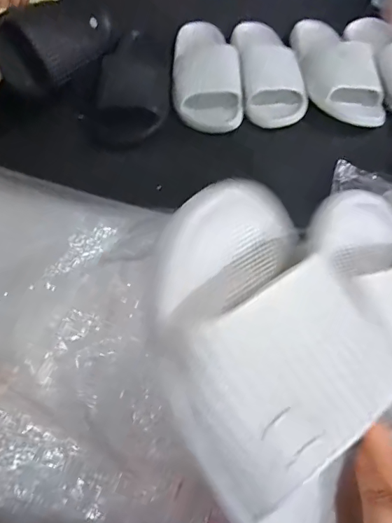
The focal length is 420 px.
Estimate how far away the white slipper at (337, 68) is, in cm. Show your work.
Edge pixels: (321, 22), (358, 127)
Real size parallel to the image plane ≈ 18.6 cm
Size in the image = sqrt((358 - 321)^2 + (127 - 22)^2) = 111 px
Depth = focal length * real size / size in the image = 420 * 18.6 / 111 = 70.4 cm
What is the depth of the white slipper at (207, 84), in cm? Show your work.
Edge pixels: (207, 22), (207, 133)
Real size parallel to the image plane ≈ 18.5 cm
Size in the image = 133 - 22 = 111 px
Depth = focal length * real size / size in the image = 420 * 18.5 / 111 = 70.0 cm
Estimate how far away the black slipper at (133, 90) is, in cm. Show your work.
Edge pixels: (145, 33), (111, 148)
Real size parallel to the image plane ≈ 19.5 cm
Size in the image = sqrt((145 - 111)^2 + (148 - 33)^2) = 120 px
Depth = focal length * real size / size in the image = 420 * 19.5 / 120 = 68.2 cm
